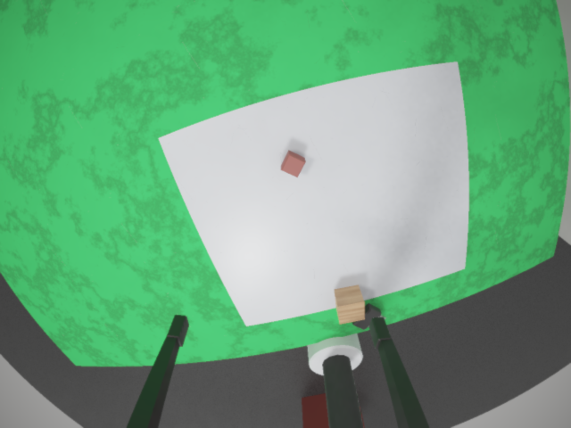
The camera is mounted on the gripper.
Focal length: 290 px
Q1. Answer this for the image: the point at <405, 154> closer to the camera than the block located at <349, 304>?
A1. yes

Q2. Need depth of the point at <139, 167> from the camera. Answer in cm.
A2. Approximately 30.4 centimeters.

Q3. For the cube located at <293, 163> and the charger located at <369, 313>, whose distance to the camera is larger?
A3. The charger is further.

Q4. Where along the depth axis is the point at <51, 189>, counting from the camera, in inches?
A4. About 12.3 inches.

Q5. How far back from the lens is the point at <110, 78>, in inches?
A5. 10.1 inches or so.

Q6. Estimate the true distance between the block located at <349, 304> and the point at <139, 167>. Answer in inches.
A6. Looks like 12.0 inches.

